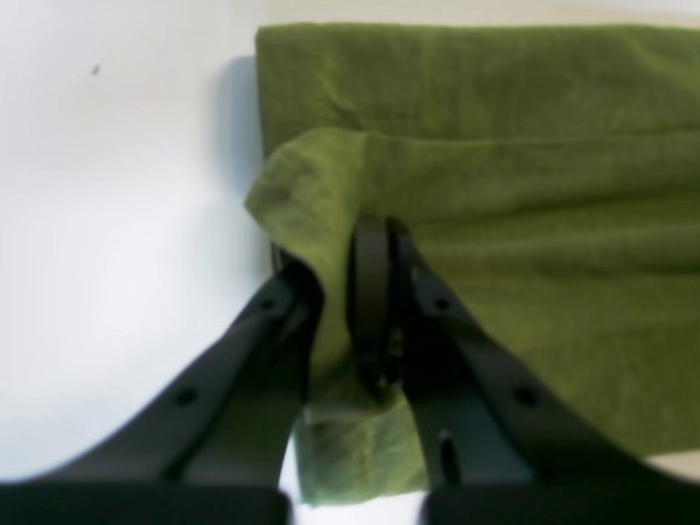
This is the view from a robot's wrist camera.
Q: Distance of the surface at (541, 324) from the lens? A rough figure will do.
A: 128 millimeters
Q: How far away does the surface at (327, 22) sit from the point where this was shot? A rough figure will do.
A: 121 millimeters
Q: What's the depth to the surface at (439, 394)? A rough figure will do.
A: 80 millimeters
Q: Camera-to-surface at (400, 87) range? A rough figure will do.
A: 116 millimeters
